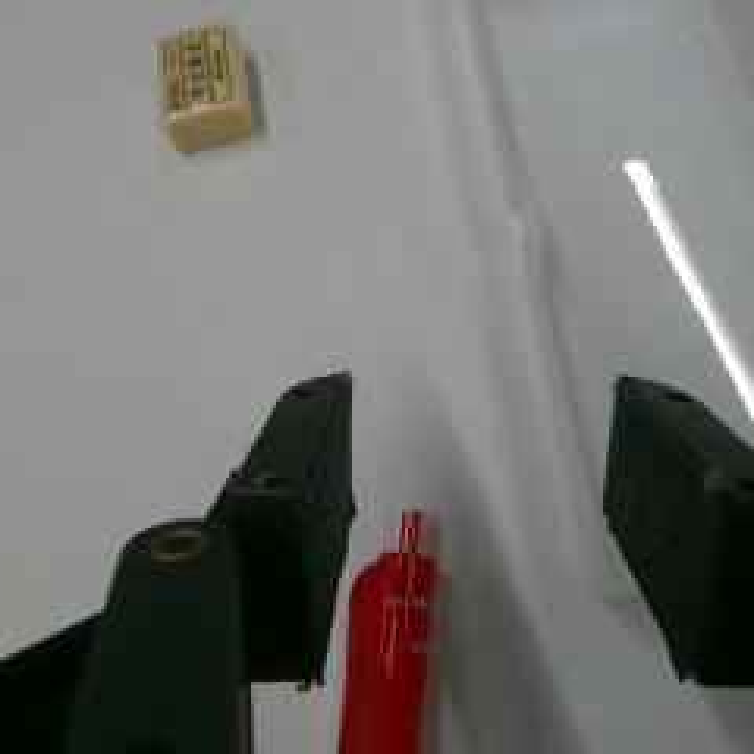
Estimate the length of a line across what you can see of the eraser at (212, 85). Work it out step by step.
Real size ≈ 2.3 cm
Edge pixels: (162, 97), (248, 78)
Size in pixels = √((248 − 162)² + (97 − 78)²) = 88 px
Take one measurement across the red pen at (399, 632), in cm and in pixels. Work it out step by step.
Real size ≈ 1.5 cm
Edge pixels: (351, 629), (429, 635)
Size in pixels = √((429 − 351)² + (635 − 629)²) = 78 px
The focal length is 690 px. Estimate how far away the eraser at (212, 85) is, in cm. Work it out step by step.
Depth = focal length × real size / size in pixels = 690 × 2.3 / 88 = 18.0 cm
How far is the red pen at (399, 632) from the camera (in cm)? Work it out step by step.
Depth = focal length × real size / size in pixels = 690 × 1.5 / 78 = 13.3 cm
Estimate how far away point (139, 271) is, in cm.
17.6
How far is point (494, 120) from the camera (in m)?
0.181
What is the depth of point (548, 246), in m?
0.166
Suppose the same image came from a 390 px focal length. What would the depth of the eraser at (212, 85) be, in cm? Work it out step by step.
Depth = focal length × real size / size in pixels = 390 × 2.3 / 88 = 10.2 cm
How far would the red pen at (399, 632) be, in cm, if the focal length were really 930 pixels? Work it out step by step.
Depth = focal length × real size / size in pixels = 930 × 1.5 / 78 = 17.9 cm
